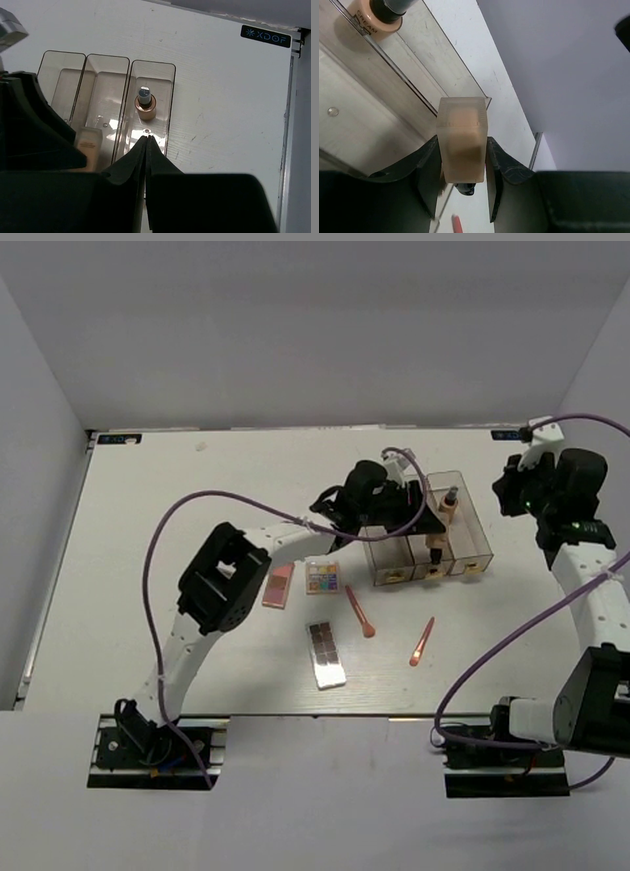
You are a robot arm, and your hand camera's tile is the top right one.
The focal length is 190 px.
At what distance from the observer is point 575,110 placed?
511 mm

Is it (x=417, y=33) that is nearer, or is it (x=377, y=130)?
(x=377, y=130)

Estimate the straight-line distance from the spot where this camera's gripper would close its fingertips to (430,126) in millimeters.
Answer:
116

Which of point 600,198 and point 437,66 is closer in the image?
point 600,198

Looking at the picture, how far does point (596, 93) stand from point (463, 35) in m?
0.353

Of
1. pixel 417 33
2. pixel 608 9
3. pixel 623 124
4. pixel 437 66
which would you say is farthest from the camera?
pixel 623 124

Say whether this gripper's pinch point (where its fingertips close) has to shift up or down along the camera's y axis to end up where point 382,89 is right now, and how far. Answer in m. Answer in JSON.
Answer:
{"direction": "up", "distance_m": 0.049}

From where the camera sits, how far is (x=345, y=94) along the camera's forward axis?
17.7cm

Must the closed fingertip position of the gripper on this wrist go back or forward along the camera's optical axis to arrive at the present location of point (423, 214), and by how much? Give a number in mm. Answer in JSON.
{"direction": "back", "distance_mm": 62}

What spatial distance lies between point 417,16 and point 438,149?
154mm

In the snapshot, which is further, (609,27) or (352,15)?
(609,27)

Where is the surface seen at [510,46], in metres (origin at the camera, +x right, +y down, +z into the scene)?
(0.096, -0.174, 0.457)

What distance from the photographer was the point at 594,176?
0.109 ft

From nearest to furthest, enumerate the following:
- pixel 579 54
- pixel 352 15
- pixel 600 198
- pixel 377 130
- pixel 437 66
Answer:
1. pixel 600 198
2. pixel 352 15
3. pixel 377 130
4. pixel 437 66
5. pixel 579 54

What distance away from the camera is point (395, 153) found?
21.2cm

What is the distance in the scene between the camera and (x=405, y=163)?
90 mm

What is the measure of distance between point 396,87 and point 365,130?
2.41 inches

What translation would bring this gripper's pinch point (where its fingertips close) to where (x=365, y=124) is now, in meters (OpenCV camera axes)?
(-0.100, -0.011, 0.040)

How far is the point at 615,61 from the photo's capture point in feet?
1.295

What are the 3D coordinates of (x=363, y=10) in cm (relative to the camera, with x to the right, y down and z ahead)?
(-8.3, -8.4, 14.7)

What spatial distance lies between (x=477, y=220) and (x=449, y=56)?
0.262m

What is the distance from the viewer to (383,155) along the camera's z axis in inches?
7.90

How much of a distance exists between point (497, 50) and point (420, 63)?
0.228 m

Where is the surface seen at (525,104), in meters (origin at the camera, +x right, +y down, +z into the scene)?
(0.160, -0.040, 0.555)

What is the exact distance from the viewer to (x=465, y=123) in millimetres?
120

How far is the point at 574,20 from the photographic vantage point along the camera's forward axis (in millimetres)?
376

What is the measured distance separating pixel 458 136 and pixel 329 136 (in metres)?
0.123
